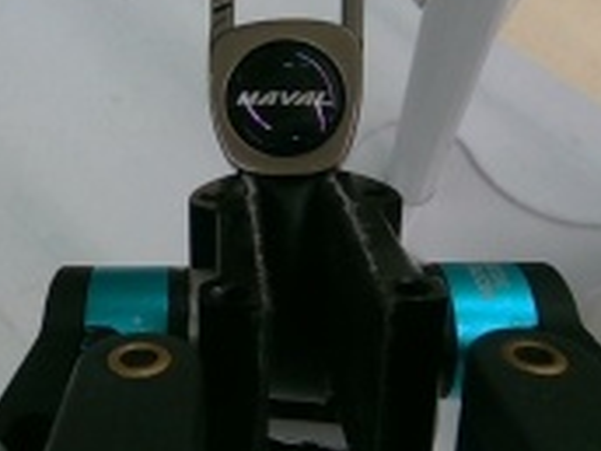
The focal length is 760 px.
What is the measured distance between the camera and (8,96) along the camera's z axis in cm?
34.1

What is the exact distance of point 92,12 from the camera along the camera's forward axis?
0.352m

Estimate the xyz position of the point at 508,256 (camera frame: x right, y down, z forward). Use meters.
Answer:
(0.079, 0.012, 0.306)

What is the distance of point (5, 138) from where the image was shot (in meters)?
0.335

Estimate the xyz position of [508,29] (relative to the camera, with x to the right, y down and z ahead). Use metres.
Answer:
(0.091, -0.087, 0.350)

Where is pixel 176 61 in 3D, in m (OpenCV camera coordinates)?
(-0.057, -0.075, 0.342)

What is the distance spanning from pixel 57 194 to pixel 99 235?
28 millimetres

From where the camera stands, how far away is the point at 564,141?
329 mm

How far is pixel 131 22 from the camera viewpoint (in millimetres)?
349

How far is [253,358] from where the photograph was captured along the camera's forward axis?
3.12 inches

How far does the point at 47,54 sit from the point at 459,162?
0.637 ft

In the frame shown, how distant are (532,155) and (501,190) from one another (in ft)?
0.073

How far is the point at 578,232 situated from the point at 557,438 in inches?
10.28

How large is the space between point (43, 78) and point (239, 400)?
0.300 m

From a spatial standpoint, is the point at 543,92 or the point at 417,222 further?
the point at 543,92

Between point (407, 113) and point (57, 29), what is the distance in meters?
0.184

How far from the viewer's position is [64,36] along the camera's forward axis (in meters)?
0.349

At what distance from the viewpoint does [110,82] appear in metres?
0.341

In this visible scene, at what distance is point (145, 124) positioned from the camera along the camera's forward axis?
1.101 ft
